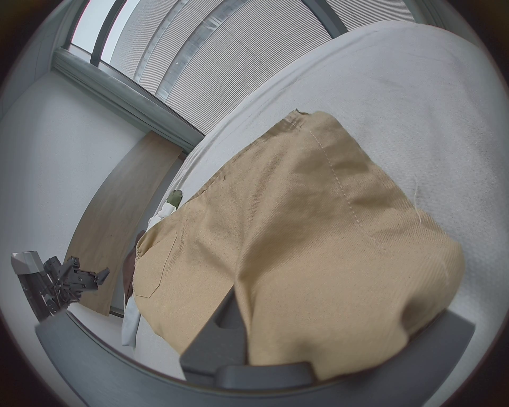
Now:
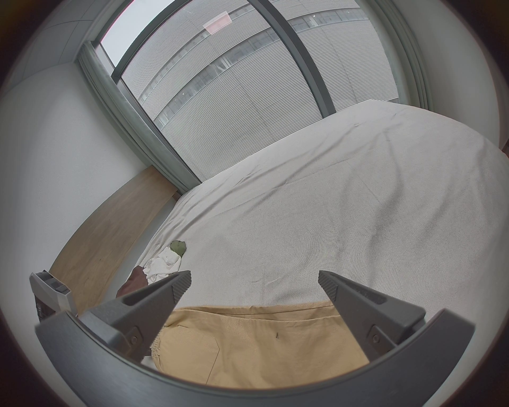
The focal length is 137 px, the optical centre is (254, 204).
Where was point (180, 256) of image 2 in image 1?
[175, 206]
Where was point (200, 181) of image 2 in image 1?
[204, 135]
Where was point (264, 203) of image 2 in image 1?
[268, 109]
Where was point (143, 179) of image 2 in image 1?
[144, 146]
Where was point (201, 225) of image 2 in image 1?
[197, 168]
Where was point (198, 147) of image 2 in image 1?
[195, 99]
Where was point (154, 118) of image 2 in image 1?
[143, 83]
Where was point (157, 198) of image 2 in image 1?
[162, 161]
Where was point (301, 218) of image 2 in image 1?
[326, 96]
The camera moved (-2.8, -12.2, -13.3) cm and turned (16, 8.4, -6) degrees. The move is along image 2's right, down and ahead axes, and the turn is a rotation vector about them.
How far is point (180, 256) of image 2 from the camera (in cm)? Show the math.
Match in image 1: (175, 206)
Lens distortion: too large to triangulate
Estimated depth ≈ 49.7 cm
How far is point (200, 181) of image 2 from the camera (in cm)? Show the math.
Match in image 1: (204, 135)
Lens distortion: too large to triangulate
Estimated depth ≈ 139.4 cm
